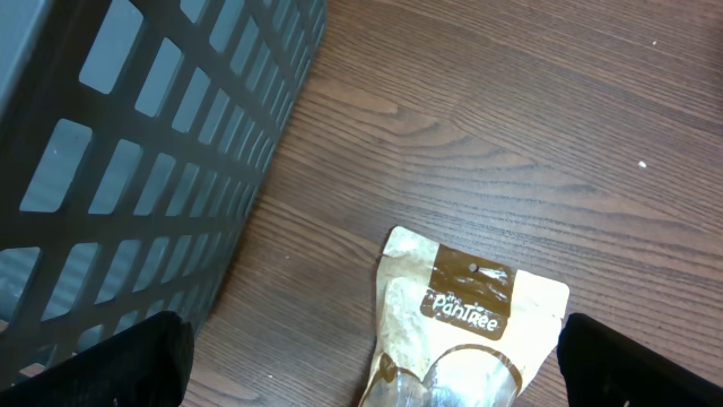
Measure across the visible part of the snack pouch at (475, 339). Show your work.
True span ≈ 14.5 cm
Edge pixels: (376, 315), (545, 357)
Span in the image = √((545 − 376)² + (357 − 315)²) = 174 px
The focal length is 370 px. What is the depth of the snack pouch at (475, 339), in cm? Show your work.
Depth = focal length × true span / span in the image = 370 × 14.5 / 174 = 30.8 cm
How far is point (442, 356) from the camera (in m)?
0.301
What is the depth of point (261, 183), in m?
0.306
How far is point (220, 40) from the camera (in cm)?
15.3
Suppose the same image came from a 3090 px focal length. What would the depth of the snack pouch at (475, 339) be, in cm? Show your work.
Depth = focal length × true span / span in the image = 3090 × 14.5 / 174 = 257.5 cm
